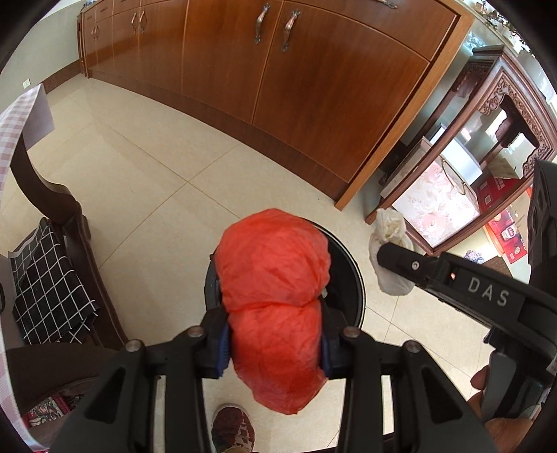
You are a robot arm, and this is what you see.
What's the camera depth reading for point (346, 265), in m? Leave out the unit.
0.338
What's the camera depth reading for point (283, 330), in m? Leave out the unit.
0.075
What's the camera depth reading for point (148, 93), in m? Leave out the unit.
0.784
What's the camera depth reading for point (385, 229), in m? Leave out the unit.
0.133
What's the camera depth reading for the light red plastic bag at (275, 307), in m? Leave out the unit.
0.081
What's the camera depth reading for point (257, 296), in m? Leave out the unit.
0.084
What is the depth value of point (172, 149), in m? Leave out the unit.
0.674
